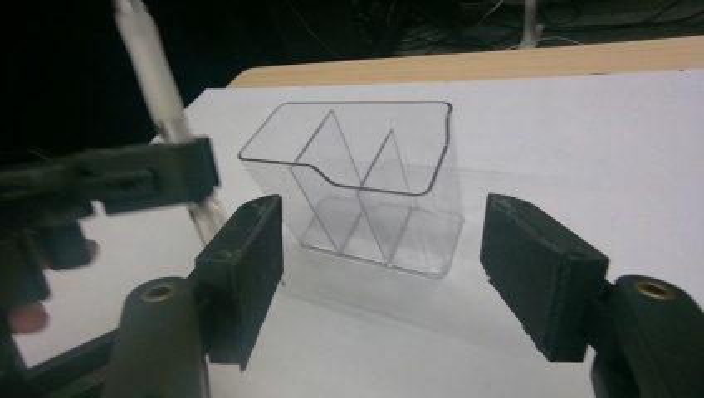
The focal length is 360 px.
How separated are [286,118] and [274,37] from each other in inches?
59.72

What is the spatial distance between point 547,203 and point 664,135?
0.106 meters

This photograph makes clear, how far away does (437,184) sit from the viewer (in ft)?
0.641

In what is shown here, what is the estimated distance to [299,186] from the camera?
0.227 meters

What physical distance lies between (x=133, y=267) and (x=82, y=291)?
0.056 meters

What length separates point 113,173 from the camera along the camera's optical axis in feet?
0.426

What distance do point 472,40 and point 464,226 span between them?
1580 millimetres

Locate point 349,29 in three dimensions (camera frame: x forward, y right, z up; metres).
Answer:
(1.512, -0.008, 0.713)

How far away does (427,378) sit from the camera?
20.8 centimetres

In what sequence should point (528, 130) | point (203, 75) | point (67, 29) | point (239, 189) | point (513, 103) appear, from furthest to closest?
point (203, 75) → point (67, 29) → point (239, 189) → point (513, 103) → point (528, 130)

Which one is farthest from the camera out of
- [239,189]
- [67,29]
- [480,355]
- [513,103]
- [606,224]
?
[67,29]

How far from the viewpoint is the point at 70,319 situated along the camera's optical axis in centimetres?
33.3

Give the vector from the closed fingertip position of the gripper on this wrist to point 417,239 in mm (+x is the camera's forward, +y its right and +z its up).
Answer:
(106, 31, -18)

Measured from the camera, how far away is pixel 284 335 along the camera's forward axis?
10.01 inches

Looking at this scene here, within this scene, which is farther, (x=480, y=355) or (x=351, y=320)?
(x=351, y=320)

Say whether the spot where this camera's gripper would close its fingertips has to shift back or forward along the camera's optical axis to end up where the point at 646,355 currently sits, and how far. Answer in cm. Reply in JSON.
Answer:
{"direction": "back", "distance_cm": 6.0}

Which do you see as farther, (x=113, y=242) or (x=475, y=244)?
(x=113, y=242)

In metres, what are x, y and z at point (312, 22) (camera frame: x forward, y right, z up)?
(1.514, -0.162, 0.742)

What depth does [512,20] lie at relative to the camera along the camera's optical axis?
1.612 metres

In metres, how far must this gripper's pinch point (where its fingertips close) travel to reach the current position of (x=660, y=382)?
0.074

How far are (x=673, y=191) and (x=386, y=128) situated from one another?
0.196 m

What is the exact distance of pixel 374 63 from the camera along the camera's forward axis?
53.2 centimetres

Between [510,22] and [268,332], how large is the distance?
5.885 ft

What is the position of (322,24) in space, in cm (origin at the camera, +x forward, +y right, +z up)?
(151.4, -12.0, 73.5)

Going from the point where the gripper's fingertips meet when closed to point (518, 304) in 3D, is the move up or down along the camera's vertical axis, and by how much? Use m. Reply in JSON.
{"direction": "down", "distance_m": 0.018}

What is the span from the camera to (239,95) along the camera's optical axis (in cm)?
55.2

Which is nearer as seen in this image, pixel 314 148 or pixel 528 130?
pixel 314 148
